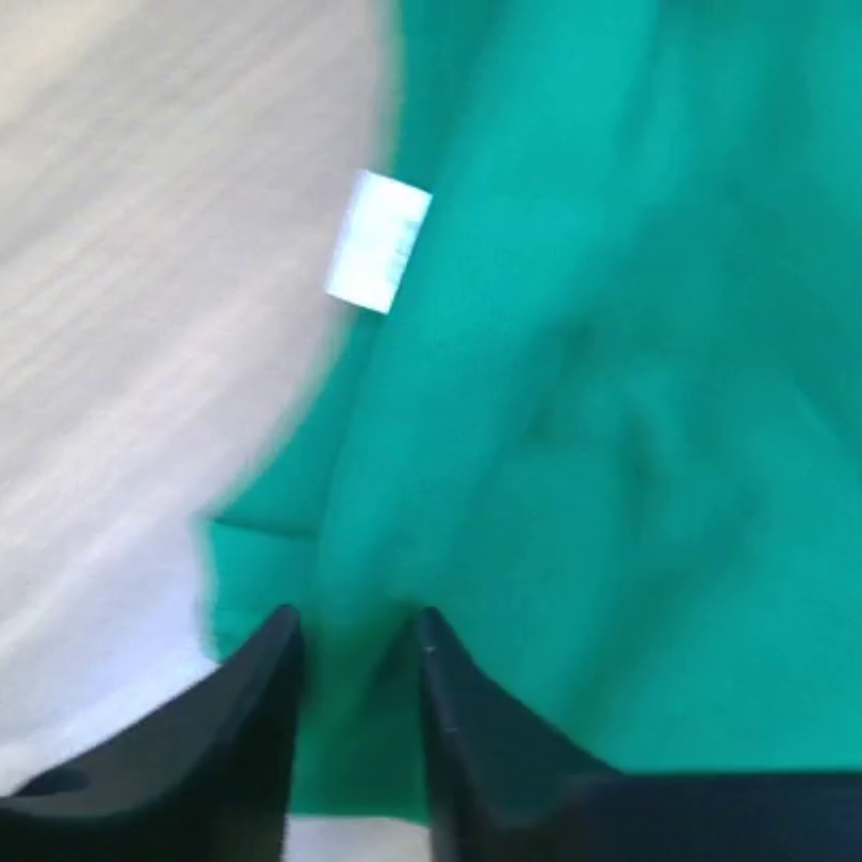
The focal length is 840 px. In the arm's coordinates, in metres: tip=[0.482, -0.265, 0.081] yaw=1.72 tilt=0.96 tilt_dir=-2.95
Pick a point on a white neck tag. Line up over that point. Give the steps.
White neck tag: at (379, 239)
Where the gripper would land: (369, 609)
Gap right in the image ≈ 0.000 m
Gap up in the image ≈ 0.089 m
Image right, in the arm's axes = (cos(yaw), sin(yaw)) = (cos(1.72), sin(1.72)) = (-0.149, 0.989)
Image up, in the arm's axes = (-sin(yaw), cos(yaw)) = (-0.989, -0.149)
Move = gap right * image right + gap up * image up = 0.000 * (-0.149, 0.989) + 0.089 * (-0.989, -0.149) = (-0.088, -0.013) m
New position = tip + move = (0.482, -0.265) + (-0.088, -0.013) = (0.394, -0.278) m
Distance to move = sqrt((-0.088)^2 + (-0.013)^2) = 0.089 m
Already lined up (within 0.02 m)? 0.089 >= 0.02, so no
